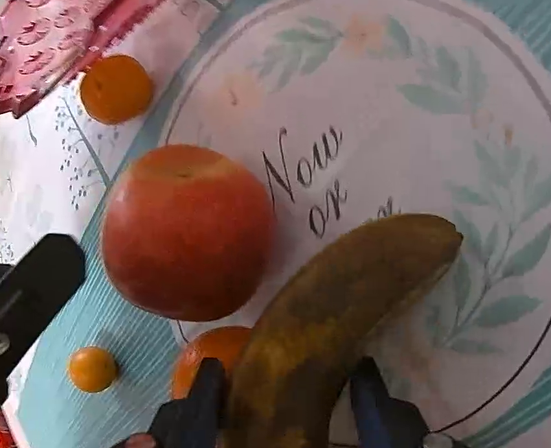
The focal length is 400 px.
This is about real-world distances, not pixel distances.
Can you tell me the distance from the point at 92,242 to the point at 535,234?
0.253 m

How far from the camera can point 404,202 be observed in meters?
0.134

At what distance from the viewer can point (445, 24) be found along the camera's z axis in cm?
12.4

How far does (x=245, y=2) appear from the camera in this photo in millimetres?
177

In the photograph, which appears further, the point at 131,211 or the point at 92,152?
the point at 92,152

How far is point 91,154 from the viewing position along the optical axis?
253mm

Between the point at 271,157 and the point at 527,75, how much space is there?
0.107m

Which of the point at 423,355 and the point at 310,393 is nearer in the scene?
the point at 310,393

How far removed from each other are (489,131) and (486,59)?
0.027 metres

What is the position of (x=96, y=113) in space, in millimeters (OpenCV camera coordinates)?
(-100, -64, 199)

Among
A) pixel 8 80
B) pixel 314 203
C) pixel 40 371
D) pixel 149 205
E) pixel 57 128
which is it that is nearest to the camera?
pixel 149 205

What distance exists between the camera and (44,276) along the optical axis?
97 millimetres

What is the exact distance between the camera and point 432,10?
126 mm

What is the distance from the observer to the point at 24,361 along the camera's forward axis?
35.3cm

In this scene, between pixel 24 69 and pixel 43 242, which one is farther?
pixel 24 69

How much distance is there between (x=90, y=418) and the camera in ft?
0.880

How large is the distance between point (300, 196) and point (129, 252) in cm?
7.0

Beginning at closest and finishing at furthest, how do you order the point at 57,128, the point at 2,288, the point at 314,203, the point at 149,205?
the point at 2,288
the point at 149,205
the point at 314,203
the point at 57,128

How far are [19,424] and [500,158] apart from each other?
0.593m

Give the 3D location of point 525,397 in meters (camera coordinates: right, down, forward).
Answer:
(0.086, 0.057, 0.106)

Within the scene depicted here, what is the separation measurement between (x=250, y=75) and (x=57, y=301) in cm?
12.7

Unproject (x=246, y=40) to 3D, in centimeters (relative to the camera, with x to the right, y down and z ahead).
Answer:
(-1.4, -8.8, 17.6)

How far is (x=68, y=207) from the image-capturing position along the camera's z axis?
0.894 feet
